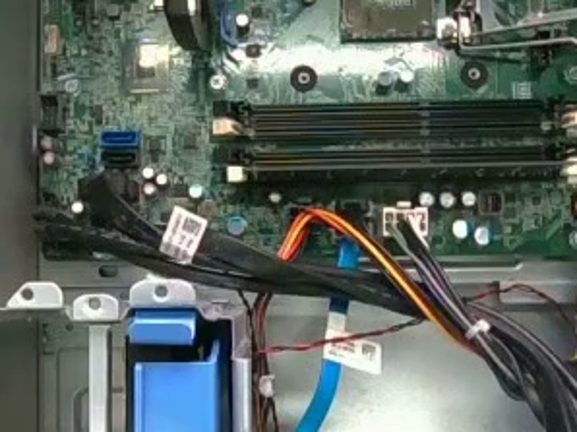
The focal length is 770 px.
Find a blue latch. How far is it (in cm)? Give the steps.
Pixel: (175, 390)
Edge pixels: (132, 386), (221, 386)
Size in the image = 221 − 132 = 89 px
Real size ≈ 2.3 cm
Depth = focal length × real size / size in the image = 770 × 2.3 / 89 = 19.9 cm
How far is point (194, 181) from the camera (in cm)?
34.3
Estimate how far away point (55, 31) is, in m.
0.346
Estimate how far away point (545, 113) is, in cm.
32.7
